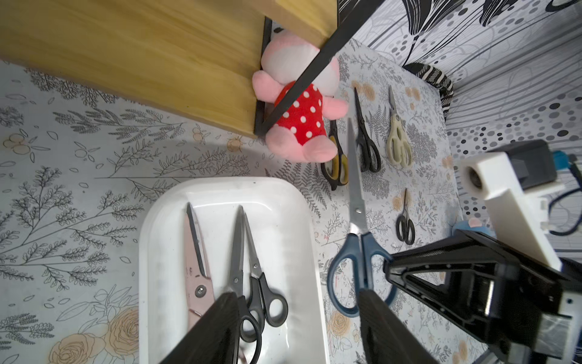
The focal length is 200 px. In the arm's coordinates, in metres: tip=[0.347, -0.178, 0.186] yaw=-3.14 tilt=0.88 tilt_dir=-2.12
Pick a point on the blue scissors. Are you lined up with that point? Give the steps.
Blue scissors: at (360, 248)
Going straight down, the gripper lands at: (214, 261)
Gap right in the picture ≈ 0.104 m
Gap up in the picture ≈ 0.016 m
Picture right, in the arm's axes = (cos(yaw), sin(yaw)) = (cos(-3.14), sin(-3.14)) = (-1.000, -0.002)
Picture up, in the arm's axes = (-sin(yaw), cos(yaw)) = (0.002, -1.000)
Move = gap right × picture right + gap up × picture up = 0.104 × (-1.000, -0.002) + 0.016 × (0.002, -1.000) = (-0.104, -0.016) m
Target = tip + move = (0.347, -0.178) + (-0.104, -0.016) = (0.243, -0.194) m
Distance to move = √((-0.104)² + (-0.016)²) = 0.105 m
Lined up (within 0.02 m)? 0.105 ≥ 0.02, so no
